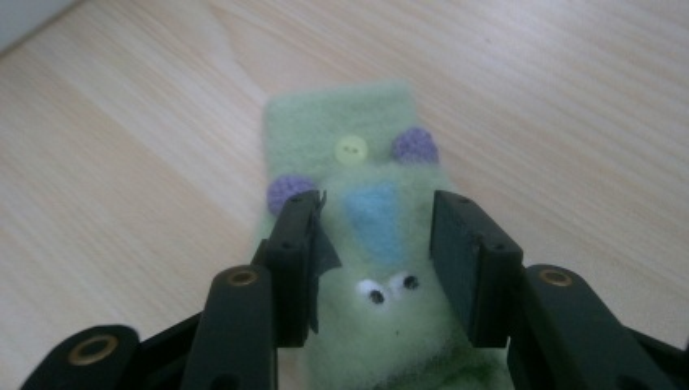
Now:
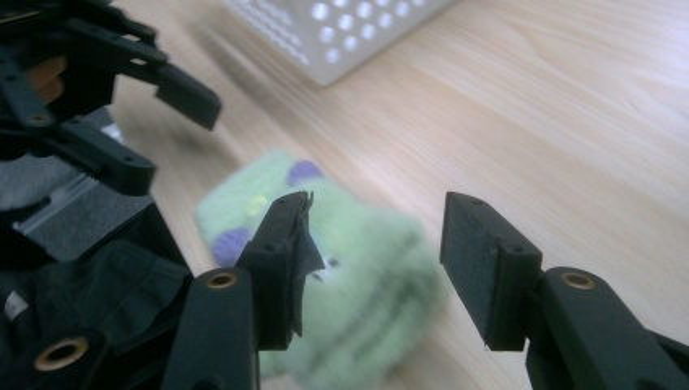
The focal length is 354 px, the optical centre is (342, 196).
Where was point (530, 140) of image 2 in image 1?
[207, 210]
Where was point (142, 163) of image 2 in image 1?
out of view
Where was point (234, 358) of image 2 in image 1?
on the gripper
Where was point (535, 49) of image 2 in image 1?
[236, 51]
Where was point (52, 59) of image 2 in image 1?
out of view
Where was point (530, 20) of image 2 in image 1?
[237, 1]
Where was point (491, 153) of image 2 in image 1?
[151, 237]
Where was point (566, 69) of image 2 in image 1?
[270, 86]
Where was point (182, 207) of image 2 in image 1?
out of view
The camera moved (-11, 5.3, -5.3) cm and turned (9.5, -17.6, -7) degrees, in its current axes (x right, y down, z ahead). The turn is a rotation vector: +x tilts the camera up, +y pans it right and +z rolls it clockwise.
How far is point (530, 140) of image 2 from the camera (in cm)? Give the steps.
In image 1: (207, 210)
Lens distortion: small
Without the rotation = (207, 210) rotated by (-9.5, 17.6, 7) degrees = (316, 258)
Disparity in x = 316 - 530 = -214 px
Pixels from centre = 316 - 342 = -26 px
Depth = (focal length * move right - pixels from centre * move ahead) / disparity = (354 * (-11) - (-26) * (-5.3)) / (-214) = (-3894 - 137.8) / (-214) = -4031.8 / (-214) = 18.8 cm
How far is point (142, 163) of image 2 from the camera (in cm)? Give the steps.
In image 1: out of view, so can't triangulate
Estimated depth ≈ 15.6 cm
